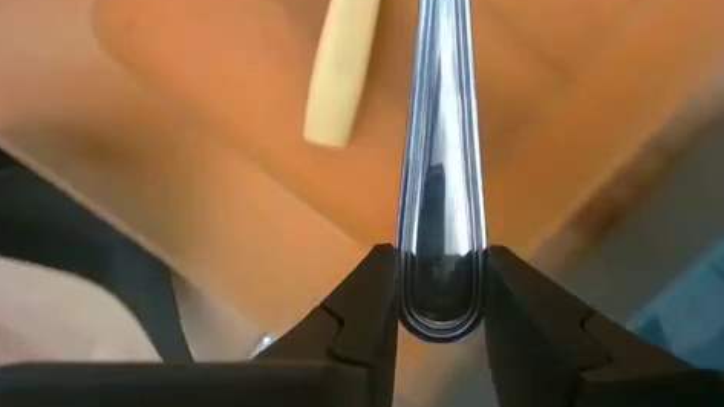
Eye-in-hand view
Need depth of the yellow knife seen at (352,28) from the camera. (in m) That's 0.176 meters.
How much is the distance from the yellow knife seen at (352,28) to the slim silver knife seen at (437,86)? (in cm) Straight line: 7.9 centimeters.
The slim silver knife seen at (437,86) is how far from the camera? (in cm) Close to 10.9 centimeters.
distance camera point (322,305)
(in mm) Looks like 75 millimeters.
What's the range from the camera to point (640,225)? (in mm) It's 184 millimeters away.
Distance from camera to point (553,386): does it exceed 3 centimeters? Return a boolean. True
